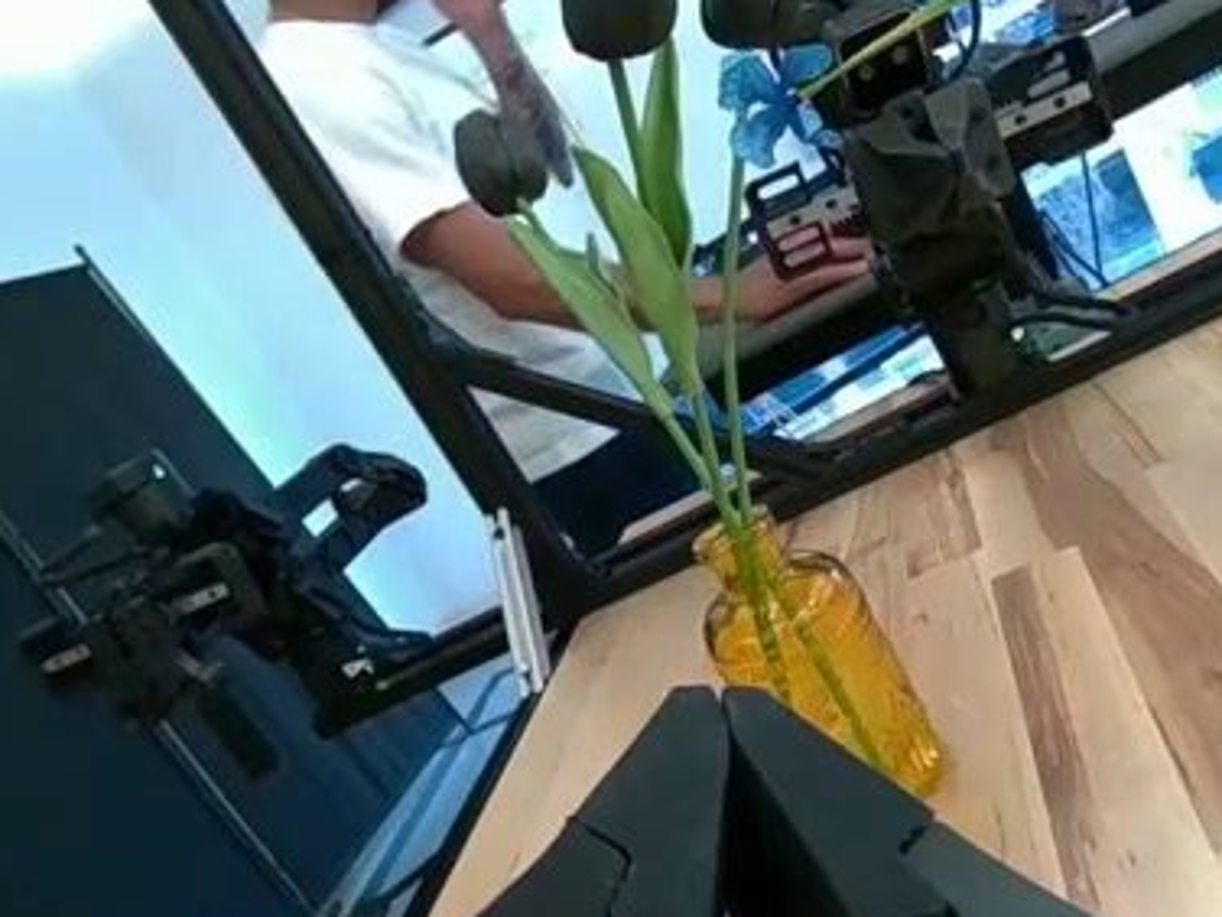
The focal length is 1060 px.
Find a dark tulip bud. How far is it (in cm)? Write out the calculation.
Location: (606, 34)
Opposite edges: (563, 13), (677, 13)
Span in pixels = 677 - 563 = 114 px
Actual span ≈ 3.3 cm
Depth = focal length · actual span / span in pixels = 1060 · 3.3 / 114 = 30.7 cm
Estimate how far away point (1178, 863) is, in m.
0.317
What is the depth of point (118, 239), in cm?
301.1
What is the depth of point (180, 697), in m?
0.809
